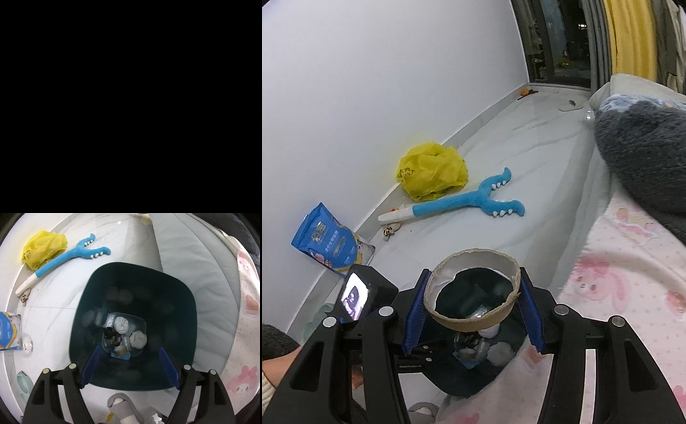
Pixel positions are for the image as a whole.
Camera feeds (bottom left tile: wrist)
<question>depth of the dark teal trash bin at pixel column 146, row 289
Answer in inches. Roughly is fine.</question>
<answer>9 inches, roughly.</answer>
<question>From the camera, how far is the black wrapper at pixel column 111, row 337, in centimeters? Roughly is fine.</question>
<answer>Depth: 39 centimeters.</answer>
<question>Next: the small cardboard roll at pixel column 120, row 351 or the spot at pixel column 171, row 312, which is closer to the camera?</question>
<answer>That's the spot at pixel column 171, row 312.</answer>
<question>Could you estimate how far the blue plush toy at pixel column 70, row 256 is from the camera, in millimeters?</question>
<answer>421 millimeters, roughly.</answer>
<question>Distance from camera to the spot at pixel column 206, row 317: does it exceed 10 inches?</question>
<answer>no</answer>
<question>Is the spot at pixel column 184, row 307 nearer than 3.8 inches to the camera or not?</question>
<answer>no</answer>
